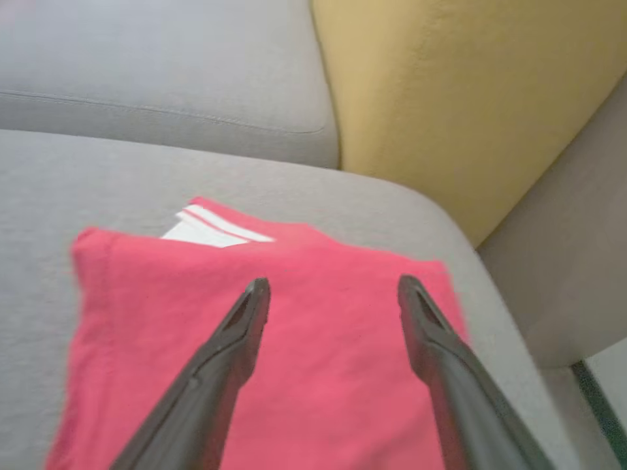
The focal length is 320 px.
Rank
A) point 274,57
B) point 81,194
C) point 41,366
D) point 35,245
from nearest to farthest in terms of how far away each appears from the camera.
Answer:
1. point 41,366
2. point 35,245
3. point 81,194
4. point 274,57

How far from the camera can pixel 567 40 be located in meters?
0.34

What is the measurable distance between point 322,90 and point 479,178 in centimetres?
29.8

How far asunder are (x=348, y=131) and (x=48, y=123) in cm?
40.1

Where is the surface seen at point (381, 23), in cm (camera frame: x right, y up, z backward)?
(9.1, 28.1, -44.2)

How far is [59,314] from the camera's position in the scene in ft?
0.59

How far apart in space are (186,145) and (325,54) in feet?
1.45

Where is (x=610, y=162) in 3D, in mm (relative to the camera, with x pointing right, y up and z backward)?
(379, 94, -390)

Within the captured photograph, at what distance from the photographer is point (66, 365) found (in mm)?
162

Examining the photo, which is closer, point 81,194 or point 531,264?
point 81,194

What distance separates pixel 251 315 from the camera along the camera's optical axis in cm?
9.3

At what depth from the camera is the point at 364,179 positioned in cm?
38.4

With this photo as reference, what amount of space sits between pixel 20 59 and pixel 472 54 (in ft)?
1.82

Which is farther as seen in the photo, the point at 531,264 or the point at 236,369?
the point at 531,264

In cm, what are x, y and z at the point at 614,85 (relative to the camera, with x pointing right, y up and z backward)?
(36.5, 18.3, -37.3)

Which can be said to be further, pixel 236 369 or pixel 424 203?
pixel 424 203

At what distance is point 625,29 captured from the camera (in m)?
0.33

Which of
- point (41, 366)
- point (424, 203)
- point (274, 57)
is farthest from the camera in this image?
point (274, 57)

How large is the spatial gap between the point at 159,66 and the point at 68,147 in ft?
0.77

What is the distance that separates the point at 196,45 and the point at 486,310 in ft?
1.83

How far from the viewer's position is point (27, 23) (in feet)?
1.59

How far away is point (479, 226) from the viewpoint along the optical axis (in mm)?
540

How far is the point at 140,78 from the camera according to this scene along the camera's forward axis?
0.45m
